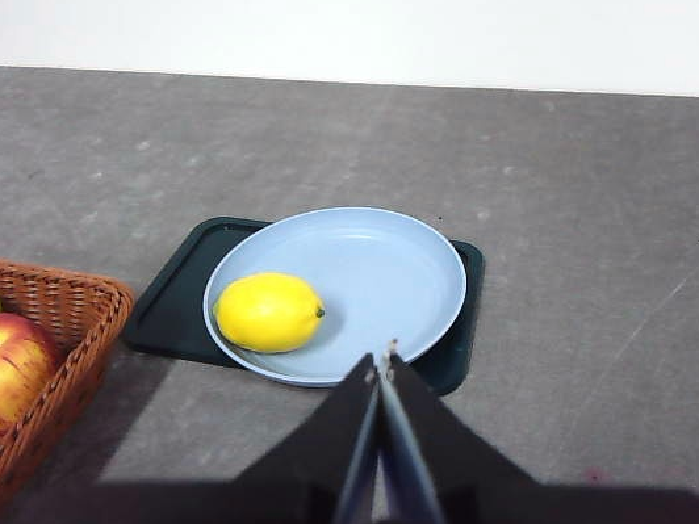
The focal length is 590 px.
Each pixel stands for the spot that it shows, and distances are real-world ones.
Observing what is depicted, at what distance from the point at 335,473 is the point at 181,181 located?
1.992ft

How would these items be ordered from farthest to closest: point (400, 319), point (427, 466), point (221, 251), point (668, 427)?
1. point (221, 251)
2. point (400, 319)
3. point (668, 427)
4. point (427, 466)

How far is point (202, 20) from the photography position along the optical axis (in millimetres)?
820

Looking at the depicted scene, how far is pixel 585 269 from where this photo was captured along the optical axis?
48.8 centimetres

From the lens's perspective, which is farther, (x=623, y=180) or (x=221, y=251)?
(x=623, y=180)

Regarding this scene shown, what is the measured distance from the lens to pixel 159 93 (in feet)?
2.731

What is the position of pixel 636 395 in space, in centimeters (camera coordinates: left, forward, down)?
(-19.2, 39.0, 9.0)

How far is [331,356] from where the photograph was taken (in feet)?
1.410

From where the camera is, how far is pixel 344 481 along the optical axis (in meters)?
0.081

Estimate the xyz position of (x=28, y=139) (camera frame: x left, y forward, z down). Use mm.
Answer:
(395, 754, -151)

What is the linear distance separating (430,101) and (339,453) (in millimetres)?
712

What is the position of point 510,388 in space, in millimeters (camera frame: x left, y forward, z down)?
(-111, 406, 87)

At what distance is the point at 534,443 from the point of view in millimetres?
372

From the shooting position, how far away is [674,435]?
14.42 inches

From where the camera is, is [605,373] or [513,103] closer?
[605,373]

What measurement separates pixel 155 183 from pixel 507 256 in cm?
38.3

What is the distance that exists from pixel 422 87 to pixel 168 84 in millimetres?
360

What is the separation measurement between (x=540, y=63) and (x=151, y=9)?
531mm

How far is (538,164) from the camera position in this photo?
61.7cm

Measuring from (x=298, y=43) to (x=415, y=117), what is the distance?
0.679 ft

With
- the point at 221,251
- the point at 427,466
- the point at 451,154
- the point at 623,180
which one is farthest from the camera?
the point at 451,154

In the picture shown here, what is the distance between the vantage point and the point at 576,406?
1.276 feet

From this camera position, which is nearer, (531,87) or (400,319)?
(400,319)
